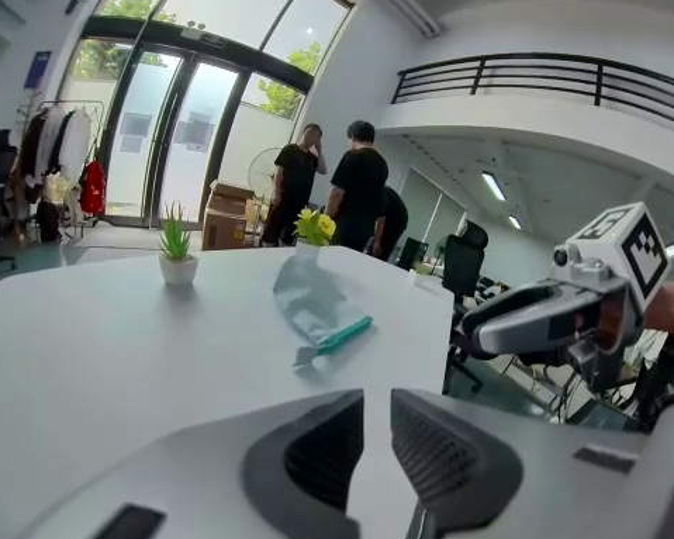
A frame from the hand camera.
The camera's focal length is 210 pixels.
I'd like the distance from the camera to the surface at column 308, row 386. [feet] Leave out the unit.

0.7

The surface at column 512, row 197 is further than the surface at column 339, row 94 by how much in feet? Leave out the unit.

2.2

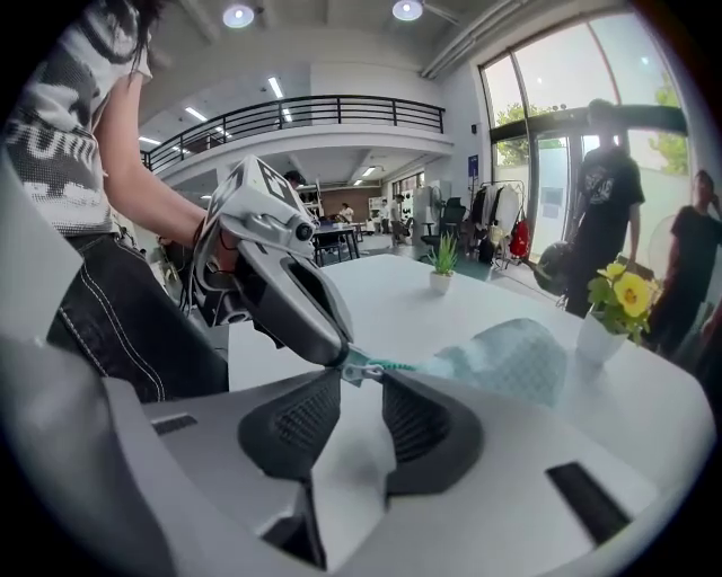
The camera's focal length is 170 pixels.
I'd like the distance from the camera to the surface at column 205, row 253. [feet] Leave out the unit.

0.3

The surface at column 395, row 187 is further than the surface at column 501, row 218 by how much in feet? Leave out the unit.

8.2

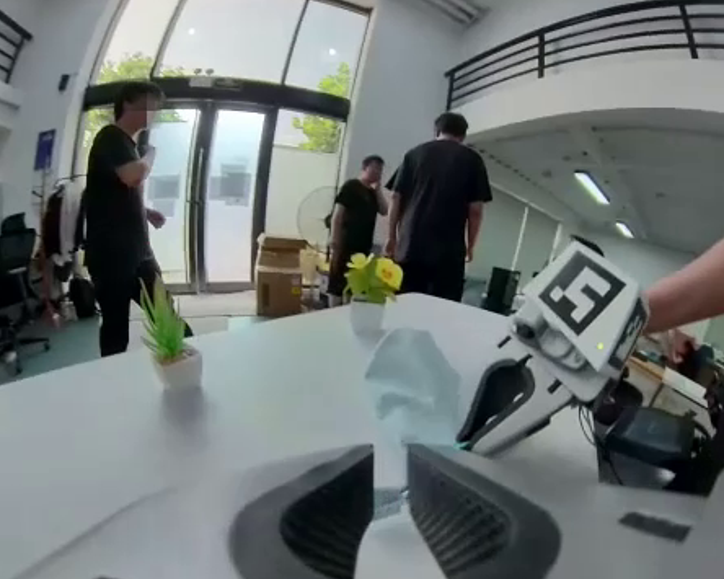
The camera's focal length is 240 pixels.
I'd like the distance from the camera to the surface at column 384, row 157. [feet] Leave out the unit.

10.2

The surface at column 320, row 114 is further than the surface at column 186, row 149 by how much in feet? Leave out the unit.

1.5

